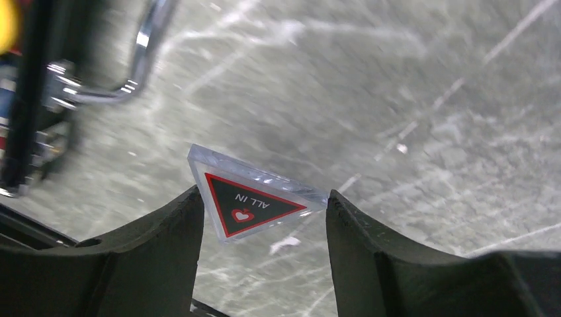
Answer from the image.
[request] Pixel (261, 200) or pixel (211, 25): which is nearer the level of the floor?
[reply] pixel (211, 25)
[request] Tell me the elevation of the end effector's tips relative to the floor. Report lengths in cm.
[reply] 7.4 cm
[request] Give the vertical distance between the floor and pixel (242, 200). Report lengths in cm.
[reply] 8.2 cm
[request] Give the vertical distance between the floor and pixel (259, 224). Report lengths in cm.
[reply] 8.0 cm
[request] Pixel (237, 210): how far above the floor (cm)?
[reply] 8.2 cm
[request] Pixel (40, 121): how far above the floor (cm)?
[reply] 3.5 cm
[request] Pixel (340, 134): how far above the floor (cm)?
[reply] 0.0 cm
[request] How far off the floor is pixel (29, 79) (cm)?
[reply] 3.9 cm
